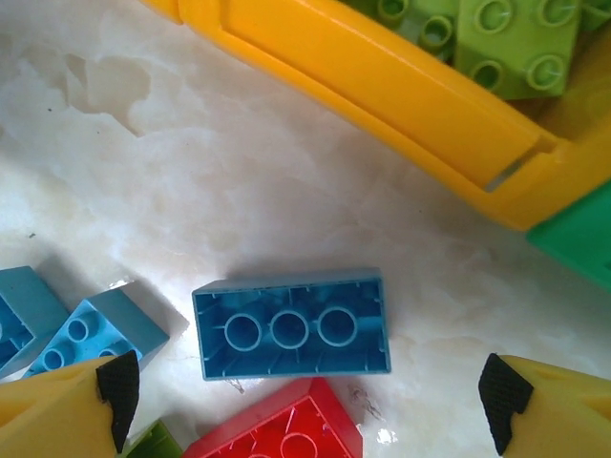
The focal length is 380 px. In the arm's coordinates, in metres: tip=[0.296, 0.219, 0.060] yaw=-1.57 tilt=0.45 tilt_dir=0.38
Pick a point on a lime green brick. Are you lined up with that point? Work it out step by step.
Lime green brick: pixel (516, 43)
Where the gripper would land: (323, 337)
Offset right in the image ≈ 0.056 m
Offset up in the image ≈ 0.089 m
Image right, in the arm's axes = (cos(yaw), sin(yaw)) = (cos(-1.57), sin(-1.57)) = (0.001, -1.000)
Image up, in the arm's axes = (-sin(yaw), cos(yaw)) = (1.000, 0.001)
Move = offset right · image right + offset up · image up = 0.056 · (0.001, -1.000) + 0.089 · (1.000, 0.001) = (0.089, -0.056) m
New position = tip + move = (0.296, 0.219) + (0.089, -0.056) = (0.385, 0.163) m
Length of the move = √(0.089² + (-0.056)²) = 0.105 m
Lined up (within 0.02 m)? 0.105 ≥ 0.02, so no
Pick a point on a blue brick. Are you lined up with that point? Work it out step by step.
Blue brick: pixel (312, 323)
Where the gripper would land: (323, 337)
Offset right in the image ≈ -0.005 m
Offset up in the image ≈ 0.003 m
Image right, in the arm's axes = (cos(yaw), sin(yaw)) = (cos(-1.57), sin(-1.57)) = (0.001, -1.000)
Image up, in the arm's axes = (-sin(yaw), cos(yaw)) = (1.000, 0.001)
Move = offset right · image right + offset up · image up = -0.005 · (0.001, -1.000) + 0.003 · (1.000, 0.001) = (0.003, 0.005) m
New position = tip + move = (0.296, 0.219) + (0.003, 0.005) = (0.299, 0.224) m
Length of the move = √(0.003² + 0.005²) = 0.006 m
Lined up (within 0.02 m)? 0.006 < 0.02, so yes
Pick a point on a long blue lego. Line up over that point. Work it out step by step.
Long blue lego: pixel (32, 314)
Where the gripper would land: (323, 337)
Offset right in the image ≈ -0.114 m
Offset up in the image ≈ 0.003 m
Image right, in the arm's axes = (cos(yaw), sin(yaw)) = (cos(-1.57), sin(-1.57)) = (0.001, -1.000)
Image up, in the arm's axes = (-sin(yaw), cos(yaw)) = (1.000, 0.001)
Move = offset right · image right + offset up · image up = -0.114 · (0.001, -1.000) + 0.003 · (1.000, 0.001) = (0.003, 0.114) m
New position = tip + move = (0.296, 0.219) + (0.003, 0.114) = (0.299, 0.333) m
Length of the move = √(0.003² + 0.114²) = 0.114 m
Lined up already (within 0.02 m)? 0.114 ≥ 0.02, so no
